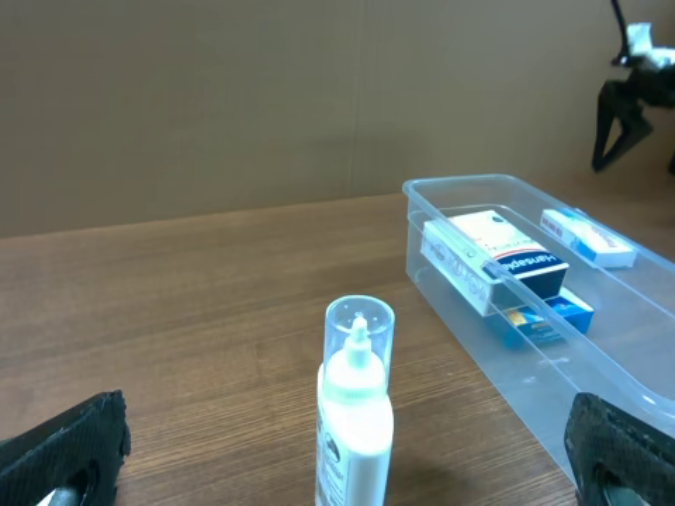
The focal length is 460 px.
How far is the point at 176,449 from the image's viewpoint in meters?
0.296

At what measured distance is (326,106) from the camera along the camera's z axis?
59.0 centimetres

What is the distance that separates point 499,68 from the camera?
0.644 metres

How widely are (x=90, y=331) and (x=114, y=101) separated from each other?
26.2 centimetres

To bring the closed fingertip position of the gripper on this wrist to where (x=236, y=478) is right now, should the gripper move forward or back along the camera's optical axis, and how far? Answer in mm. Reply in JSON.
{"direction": "forward", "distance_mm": 183}

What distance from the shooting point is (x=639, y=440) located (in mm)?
71

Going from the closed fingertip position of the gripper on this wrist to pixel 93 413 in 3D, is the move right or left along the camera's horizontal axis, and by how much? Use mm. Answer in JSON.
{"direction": "left", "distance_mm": 47}

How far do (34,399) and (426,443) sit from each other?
279mm

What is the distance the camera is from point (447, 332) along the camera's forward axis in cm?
40.3

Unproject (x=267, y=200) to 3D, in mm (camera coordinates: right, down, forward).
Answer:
(-94, -72, 626)

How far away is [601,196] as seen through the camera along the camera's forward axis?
686 millimetres

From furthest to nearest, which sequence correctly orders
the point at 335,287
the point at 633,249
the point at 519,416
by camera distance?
the point at 335,287
the point at 633,249
the point at 519,416

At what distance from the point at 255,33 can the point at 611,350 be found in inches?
19.07

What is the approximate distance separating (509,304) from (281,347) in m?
0.185

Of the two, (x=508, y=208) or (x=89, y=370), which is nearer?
(x=89, y=370)

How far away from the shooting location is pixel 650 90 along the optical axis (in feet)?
1.324

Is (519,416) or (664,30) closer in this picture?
(519,416)

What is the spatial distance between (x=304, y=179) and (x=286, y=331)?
284 millimetres

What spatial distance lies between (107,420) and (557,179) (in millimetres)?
798

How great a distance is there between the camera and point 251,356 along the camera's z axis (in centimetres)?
37.4

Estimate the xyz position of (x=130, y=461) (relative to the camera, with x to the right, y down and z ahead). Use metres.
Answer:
(-0.130, 0.131, 0.288)

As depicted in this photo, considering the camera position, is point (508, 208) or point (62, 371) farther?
point (508, 208)

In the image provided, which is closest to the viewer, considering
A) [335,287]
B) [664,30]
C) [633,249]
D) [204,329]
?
[633,249]

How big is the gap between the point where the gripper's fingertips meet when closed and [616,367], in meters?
0.193

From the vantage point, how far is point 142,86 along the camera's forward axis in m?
0.511

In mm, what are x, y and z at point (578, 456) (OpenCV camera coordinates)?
(48, 40, 89)

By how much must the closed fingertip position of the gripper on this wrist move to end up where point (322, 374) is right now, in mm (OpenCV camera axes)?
(-8, 18, 101)
